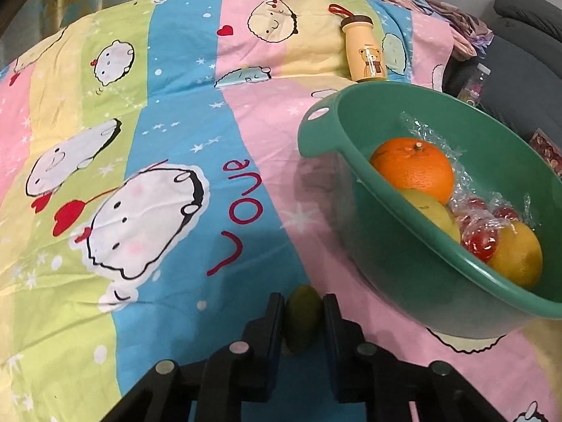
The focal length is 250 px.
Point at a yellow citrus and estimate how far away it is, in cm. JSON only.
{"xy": [516, 255], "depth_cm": 10.5}
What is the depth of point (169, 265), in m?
0.129
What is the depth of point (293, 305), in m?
0.115
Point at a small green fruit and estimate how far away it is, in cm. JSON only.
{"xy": [302, 320], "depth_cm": 11.0}
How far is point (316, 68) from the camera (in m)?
0.387
